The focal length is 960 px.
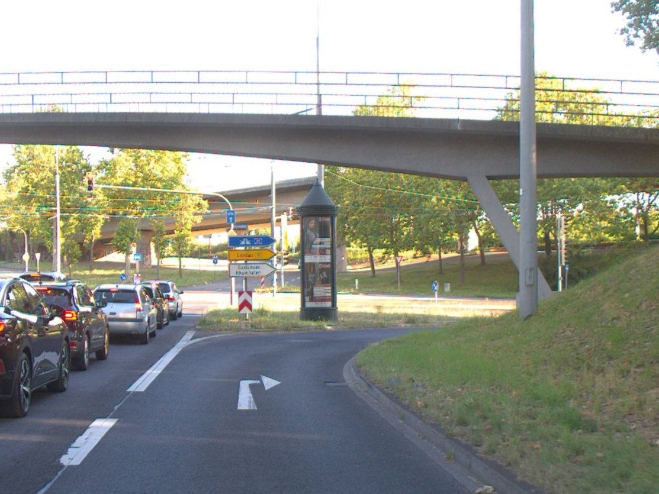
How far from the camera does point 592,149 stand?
90.5ft

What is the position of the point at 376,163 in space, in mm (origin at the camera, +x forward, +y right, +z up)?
(29175, 1421, 2403)

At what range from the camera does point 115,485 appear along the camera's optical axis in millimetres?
6817

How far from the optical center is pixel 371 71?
92.1 ft

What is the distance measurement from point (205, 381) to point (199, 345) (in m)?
8.95

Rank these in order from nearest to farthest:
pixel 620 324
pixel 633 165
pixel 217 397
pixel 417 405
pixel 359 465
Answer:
pixel 359 465 → pixel 417 405 → pixel 217 397 → pixel 620 324 → pixel 633 165

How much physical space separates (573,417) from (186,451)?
364cm

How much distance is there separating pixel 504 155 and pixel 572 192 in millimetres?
52721

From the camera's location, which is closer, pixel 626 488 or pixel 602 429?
pixel 626 488

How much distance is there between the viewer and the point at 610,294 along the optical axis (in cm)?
1728

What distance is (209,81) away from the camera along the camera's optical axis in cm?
2894

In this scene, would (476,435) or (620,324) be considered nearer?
(476,435)

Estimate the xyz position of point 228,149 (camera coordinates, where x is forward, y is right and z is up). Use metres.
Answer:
(30.01, -3.17, 2.92)

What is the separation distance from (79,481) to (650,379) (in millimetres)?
6805

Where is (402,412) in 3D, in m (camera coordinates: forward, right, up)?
(11.14, 0.84, -1.83)

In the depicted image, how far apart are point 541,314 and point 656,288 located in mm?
3129

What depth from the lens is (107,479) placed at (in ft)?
22.7

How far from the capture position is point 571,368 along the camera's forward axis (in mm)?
13016

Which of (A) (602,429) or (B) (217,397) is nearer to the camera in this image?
(A) (602,429)

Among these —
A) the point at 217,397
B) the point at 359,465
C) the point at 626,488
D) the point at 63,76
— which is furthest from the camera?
the point at 63,76

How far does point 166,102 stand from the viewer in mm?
29082

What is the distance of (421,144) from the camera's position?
28962 mm

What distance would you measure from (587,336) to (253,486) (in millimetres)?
8906
